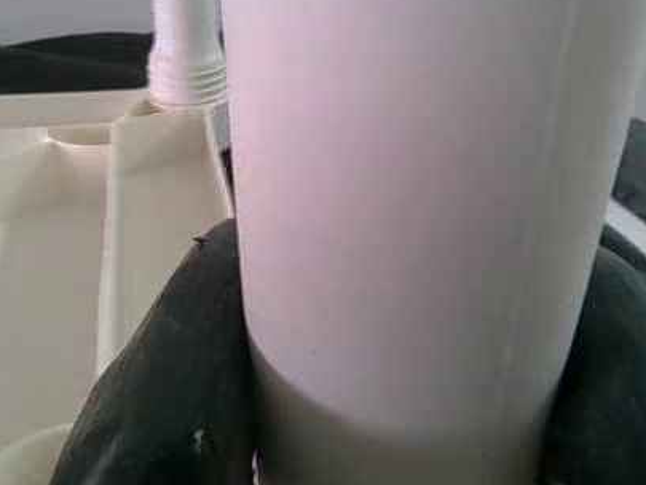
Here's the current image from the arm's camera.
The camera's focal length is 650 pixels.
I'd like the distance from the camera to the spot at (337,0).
Estimated at 5.1cm.
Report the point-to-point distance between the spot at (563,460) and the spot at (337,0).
They're about 5.1cm apart.
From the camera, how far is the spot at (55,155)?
Approximately 35.3cm.
